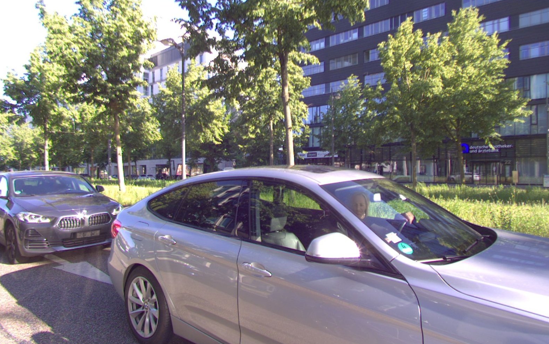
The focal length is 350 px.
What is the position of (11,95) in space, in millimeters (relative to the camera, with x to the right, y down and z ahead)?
(-16287, -4612, 20904)

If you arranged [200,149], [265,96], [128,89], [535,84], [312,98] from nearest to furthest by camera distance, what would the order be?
[128,89] → [265,96] → [535,84] → [200,149] → [312,98]

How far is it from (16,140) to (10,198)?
70.6m

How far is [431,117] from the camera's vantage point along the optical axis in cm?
2599

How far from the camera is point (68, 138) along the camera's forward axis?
4538 cm

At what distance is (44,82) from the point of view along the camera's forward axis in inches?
824

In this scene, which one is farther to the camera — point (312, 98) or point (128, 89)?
point (312, 98)

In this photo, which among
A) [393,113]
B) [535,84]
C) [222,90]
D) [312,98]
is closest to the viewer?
[222,90]

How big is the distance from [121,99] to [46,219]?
11.2 meters

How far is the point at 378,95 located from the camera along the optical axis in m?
18.4

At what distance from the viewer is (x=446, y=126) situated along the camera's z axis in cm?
2979

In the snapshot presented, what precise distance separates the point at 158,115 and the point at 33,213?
27996mm

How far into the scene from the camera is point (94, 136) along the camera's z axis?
41834mm

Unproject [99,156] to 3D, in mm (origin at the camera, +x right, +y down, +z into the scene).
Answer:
(-31754, -2611, 61952)

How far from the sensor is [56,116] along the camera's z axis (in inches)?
863

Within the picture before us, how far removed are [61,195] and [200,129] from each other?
81.3ft

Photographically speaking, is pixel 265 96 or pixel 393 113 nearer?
pixel 393 113

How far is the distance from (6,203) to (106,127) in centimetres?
3517

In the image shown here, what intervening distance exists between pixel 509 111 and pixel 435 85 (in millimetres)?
13203

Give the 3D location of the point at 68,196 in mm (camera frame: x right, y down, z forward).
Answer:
(-3747, 438, 6217)

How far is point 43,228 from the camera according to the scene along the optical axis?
5.31 meters

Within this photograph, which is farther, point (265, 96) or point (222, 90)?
point (265, 96)

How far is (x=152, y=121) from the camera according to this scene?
37.8 m
